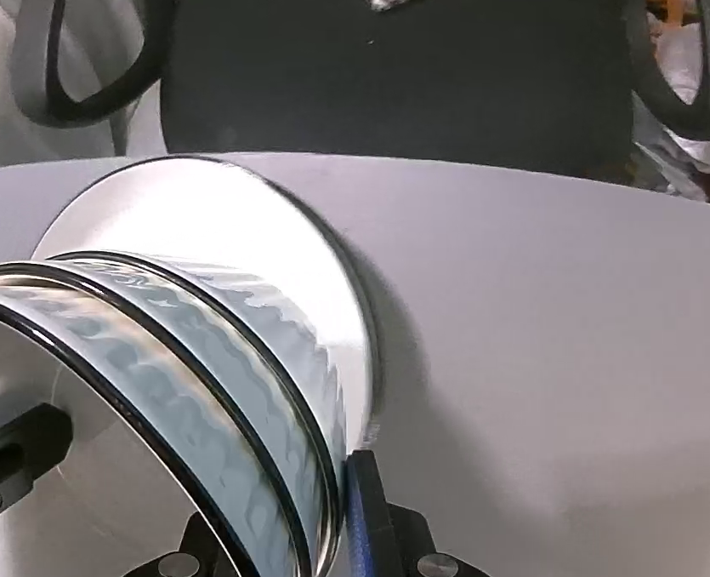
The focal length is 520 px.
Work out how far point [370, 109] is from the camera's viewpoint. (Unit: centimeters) Close to 45.8 centimeters.
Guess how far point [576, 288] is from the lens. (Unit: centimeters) Around 21.5 centimeters.
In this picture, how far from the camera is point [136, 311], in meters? 0.083 meters, roughly.
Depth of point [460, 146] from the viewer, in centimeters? 44.5 centimeters, roughly.
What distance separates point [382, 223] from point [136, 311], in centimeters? I'd say 15.8 centimeters.
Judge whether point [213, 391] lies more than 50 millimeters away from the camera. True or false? True
